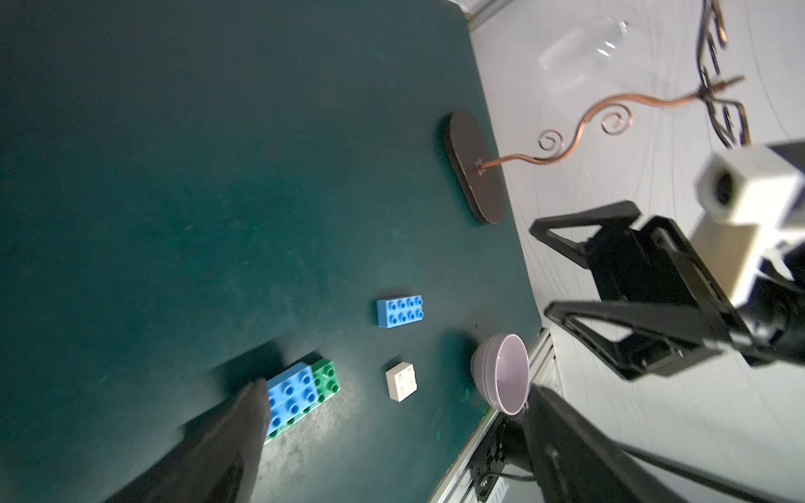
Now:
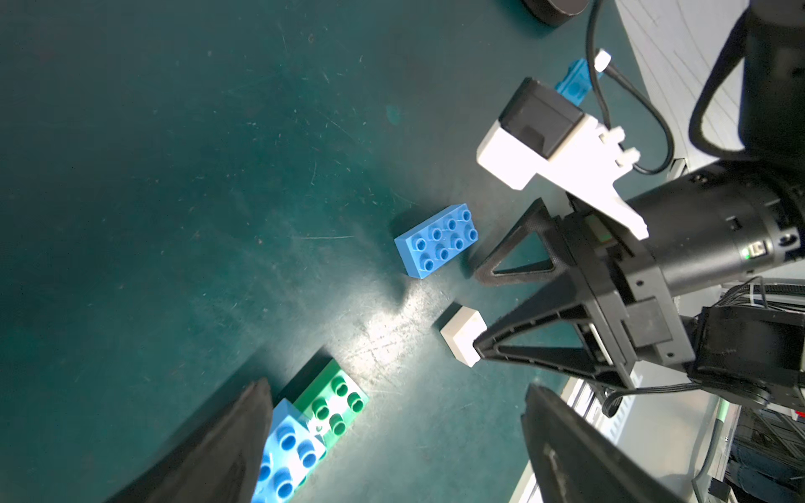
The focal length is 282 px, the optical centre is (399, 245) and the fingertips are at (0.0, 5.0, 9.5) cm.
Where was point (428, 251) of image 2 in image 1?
[395, 313]
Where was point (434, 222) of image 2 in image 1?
[402, 298]
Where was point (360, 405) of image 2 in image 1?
[335, 388]
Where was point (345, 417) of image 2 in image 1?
[325, 392]
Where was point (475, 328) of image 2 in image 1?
[407, 376]
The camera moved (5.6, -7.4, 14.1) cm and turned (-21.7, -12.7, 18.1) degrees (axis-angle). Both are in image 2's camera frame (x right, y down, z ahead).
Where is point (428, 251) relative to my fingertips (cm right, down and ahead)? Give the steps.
Match in image 1: (395, 313)
Lens distortion: small, but non-square pixels can throw off triangulation
Depth by eye ≈ 21.6 cm
Right of the camera = (x - centre x) * depth / focal length = (428 - 399) * 21.6 / 282 = 2.2 cm
Down from the camera = (y - centre y) * depth / focal length = (251 - 245) * 21.6 / 282 = 0.5 cm
Offset = (right, down, depth) - fingertips = (2.2, 0.5, 21.6) - (0.0, 5.0, 9.5) = (2.2, -4.5, 12.1) cm
If I closed now, would that point be between the fingertips? no
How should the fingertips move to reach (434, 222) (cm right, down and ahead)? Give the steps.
Match in image 1: (402, 298)
Lens distortion: small, but non-square pixels can throw off triangulation
Depth by eye ≈ 21.7 cm
Right of the camera ≈ 2.7 cm
Down from the camera ≈ -1.6 cm
Offset = (right, down, depth) - fingertips = (2.7, -1.6, 21.7) - (0.0, 5.0, 9.5) = (2.7, -6.6, 12.2) cm
If I closed now, would that point be between the fingertips? no
